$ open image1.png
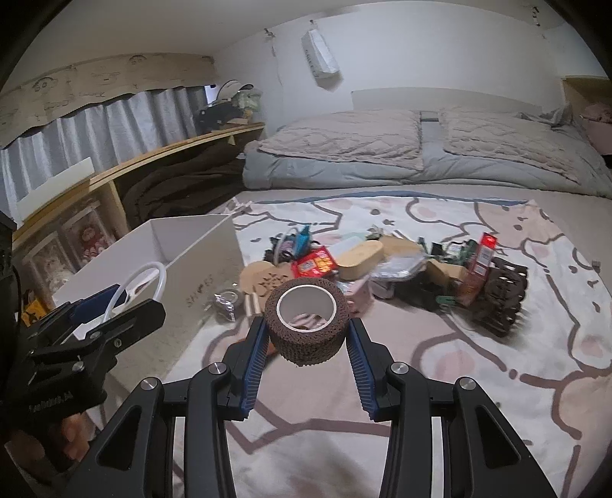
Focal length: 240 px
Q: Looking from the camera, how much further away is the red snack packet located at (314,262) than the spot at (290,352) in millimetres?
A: 262 millimetres.
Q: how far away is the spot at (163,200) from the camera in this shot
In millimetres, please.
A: 643 millimetres.
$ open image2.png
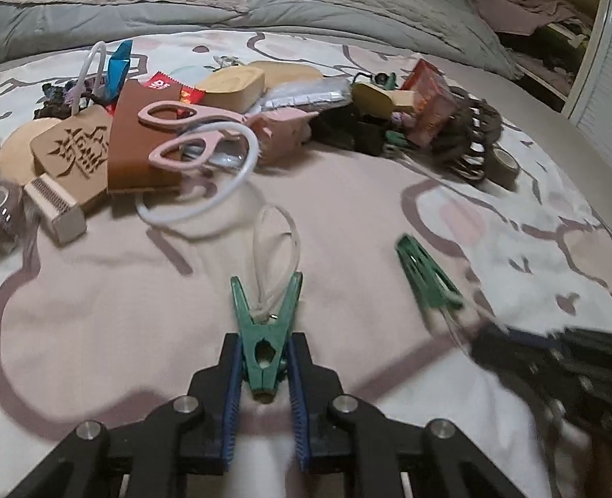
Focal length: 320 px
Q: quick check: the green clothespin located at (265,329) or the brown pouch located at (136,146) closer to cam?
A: The green clothespin.
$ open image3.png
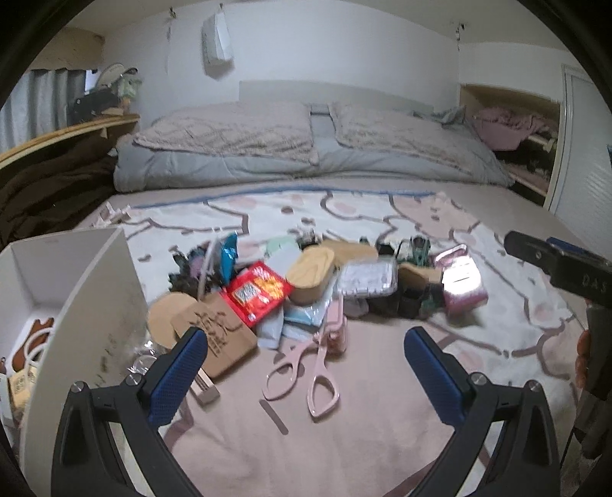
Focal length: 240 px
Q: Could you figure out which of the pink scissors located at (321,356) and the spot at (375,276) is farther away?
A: The spot at (375,276).
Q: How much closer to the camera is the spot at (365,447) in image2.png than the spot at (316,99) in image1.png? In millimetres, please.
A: 1028 millimetres.
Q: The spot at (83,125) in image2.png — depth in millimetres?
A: 171 millimetres.
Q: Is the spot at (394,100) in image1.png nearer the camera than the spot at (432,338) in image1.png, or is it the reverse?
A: The spot at (432,338) in image1.png.
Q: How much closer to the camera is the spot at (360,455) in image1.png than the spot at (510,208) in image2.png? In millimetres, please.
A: 111 millimetres.
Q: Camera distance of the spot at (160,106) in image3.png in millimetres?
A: 848 millimetres.
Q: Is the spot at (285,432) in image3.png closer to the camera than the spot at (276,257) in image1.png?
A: Yep.
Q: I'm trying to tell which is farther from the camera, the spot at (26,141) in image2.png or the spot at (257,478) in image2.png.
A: The spot at (26,141) in image2.png.
